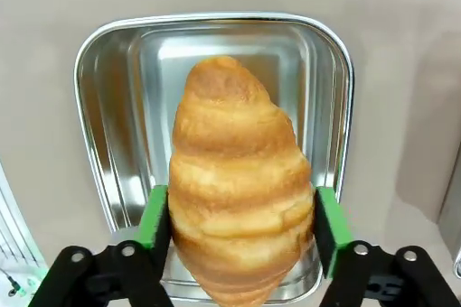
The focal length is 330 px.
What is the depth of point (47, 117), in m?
0.212
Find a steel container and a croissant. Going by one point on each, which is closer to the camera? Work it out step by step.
Steel container: pixel (98, 110), depth: about 15.9 cm
Croissant: pixel (239, 183), depth: about 10.9 cm
Compare the depths: 10.9 < 15.9
Answer: croissant
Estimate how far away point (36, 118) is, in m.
0.212
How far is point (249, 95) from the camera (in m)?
0.113
